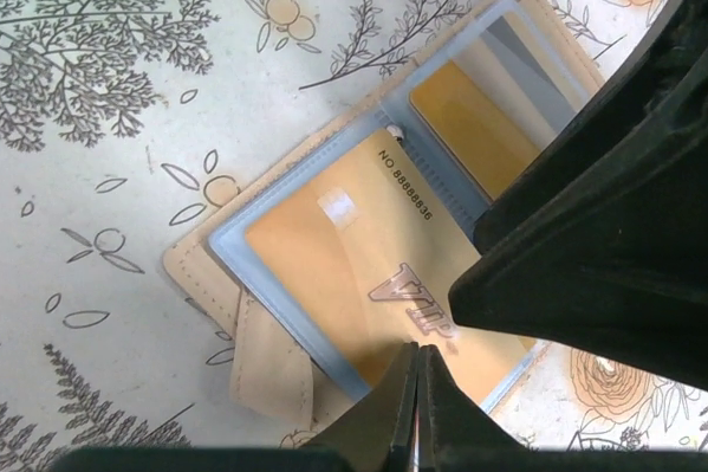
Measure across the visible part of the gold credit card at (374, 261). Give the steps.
True size ≈ 8.6 cm
Edge pixels: (313, 180), (478, 401)
Size in the image = √((478 - 313)² + (401 - 180)²) = 276 px
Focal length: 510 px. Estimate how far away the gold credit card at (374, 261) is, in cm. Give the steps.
Depth = focal length × true size / size in the image = 510 × 8.6 / 276 = 15.9 cm
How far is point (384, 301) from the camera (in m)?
0.154
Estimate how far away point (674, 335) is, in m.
0.118
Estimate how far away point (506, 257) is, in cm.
12.2
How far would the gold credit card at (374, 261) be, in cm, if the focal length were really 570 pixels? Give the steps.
Depth = focal length × true size / size in the image = 570 × 8.6 / 276 = 17.8 cm
